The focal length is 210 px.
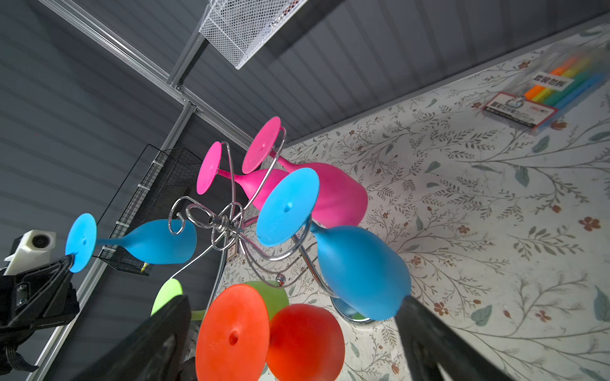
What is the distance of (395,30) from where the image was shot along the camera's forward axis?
0.472 m

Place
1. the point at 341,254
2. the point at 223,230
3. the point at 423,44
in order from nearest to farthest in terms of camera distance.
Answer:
the point at 341,254 → the point at 223,230 → the point at 423,44

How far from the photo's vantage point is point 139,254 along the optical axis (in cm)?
36.6

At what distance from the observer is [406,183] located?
46.6 cm

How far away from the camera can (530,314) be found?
0.271 metres

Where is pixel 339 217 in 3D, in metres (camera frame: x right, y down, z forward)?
(0.063, 0.041, 0.296)

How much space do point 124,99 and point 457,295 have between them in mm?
1025

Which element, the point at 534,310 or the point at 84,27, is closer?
the point at 534,310

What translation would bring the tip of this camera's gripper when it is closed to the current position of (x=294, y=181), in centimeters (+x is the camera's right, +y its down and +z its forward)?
(0.2, -5.4, 11.0)

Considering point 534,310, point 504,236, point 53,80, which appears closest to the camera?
point 534,310

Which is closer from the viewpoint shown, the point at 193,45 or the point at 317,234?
the point at 317,234

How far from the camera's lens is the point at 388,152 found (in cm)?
53.7

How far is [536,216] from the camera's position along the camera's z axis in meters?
0.305

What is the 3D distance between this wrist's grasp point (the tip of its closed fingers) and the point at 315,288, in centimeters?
46.1

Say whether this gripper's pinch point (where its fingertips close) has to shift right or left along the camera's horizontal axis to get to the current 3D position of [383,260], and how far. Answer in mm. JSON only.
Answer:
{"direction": "right", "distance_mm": 92}

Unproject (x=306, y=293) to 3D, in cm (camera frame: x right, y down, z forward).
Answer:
(3.2, 24.8, 52.6)

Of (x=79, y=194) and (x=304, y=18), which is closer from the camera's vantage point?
(x=304, y=18)

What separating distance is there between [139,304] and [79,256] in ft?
1.746

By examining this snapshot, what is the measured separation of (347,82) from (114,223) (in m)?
0.823

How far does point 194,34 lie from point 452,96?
68.0cm

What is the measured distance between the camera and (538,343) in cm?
25.7

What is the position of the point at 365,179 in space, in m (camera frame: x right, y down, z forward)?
(0.185, -0.015, 0.550)

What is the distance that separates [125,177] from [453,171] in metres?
0.914

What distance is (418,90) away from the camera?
1.815ft

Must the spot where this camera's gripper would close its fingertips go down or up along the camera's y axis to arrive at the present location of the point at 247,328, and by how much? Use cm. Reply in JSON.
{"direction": "down", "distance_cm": 5.3}

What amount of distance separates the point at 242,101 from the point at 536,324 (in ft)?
2.882

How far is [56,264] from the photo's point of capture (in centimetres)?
30.3
